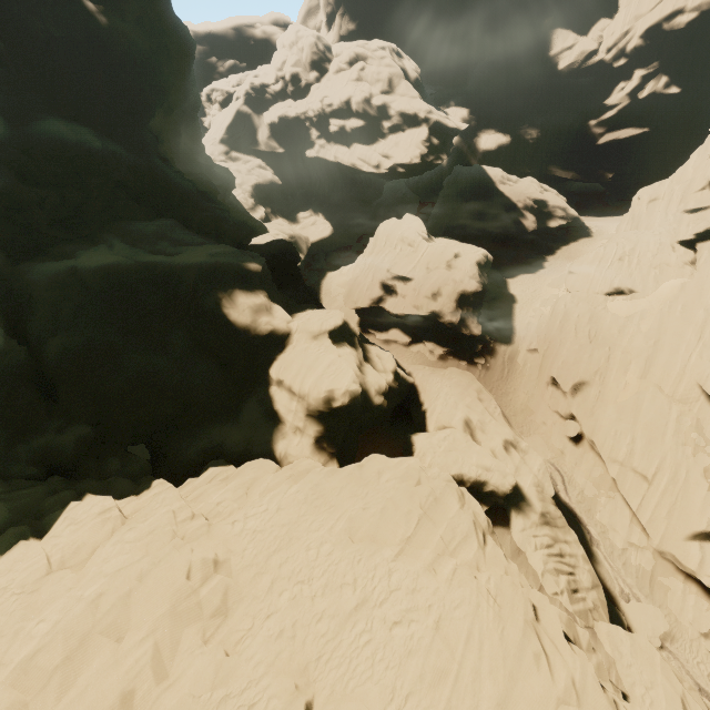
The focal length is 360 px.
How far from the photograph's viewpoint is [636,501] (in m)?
24.6

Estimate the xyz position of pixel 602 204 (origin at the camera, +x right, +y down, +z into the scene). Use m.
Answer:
(51.38, -31.15, 73.56)

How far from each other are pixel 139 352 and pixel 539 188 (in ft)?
200

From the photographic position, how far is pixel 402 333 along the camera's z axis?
38.8m

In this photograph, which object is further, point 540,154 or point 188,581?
point 540,154

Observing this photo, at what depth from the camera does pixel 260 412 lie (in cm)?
2284

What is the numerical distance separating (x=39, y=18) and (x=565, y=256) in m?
58.2

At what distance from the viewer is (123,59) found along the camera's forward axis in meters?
27.3

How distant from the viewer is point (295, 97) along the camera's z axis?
5753 cm

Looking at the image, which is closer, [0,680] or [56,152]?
[0,680]

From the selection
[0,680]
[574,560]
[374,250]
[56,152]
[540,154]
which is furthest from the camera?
[540,154]

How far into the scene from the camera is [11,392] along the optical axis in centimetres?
1772

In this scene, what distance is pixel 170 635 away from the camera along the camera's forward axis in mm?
11656

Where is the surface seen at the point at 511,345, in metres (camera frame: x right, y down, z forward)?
(16.82, -1.01, 38.03)

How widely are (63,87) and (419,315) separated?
34.4 meters

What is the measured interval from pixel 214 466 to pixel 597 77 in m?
91.4

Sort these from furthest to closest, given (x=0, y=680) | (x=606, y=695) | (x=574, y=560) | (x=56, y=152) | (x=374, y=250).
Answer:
(x=374, y=250), (x=56, y=152), (x=574, y=560), (x=606, y=695), (x=0, y=680)

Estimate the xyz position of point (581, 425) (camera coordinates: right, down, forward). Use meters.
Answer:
(18.51, 5.75, 28.97)

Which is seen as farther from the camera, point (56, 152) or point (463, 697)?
point (56, 152)

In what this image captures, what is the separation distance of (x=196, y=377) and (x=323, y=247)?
37532 mm

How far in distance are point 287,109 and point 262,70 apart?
1306cm

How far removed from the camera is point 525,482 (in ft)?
75.8

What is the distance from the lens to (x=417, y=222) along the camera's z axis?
151ft
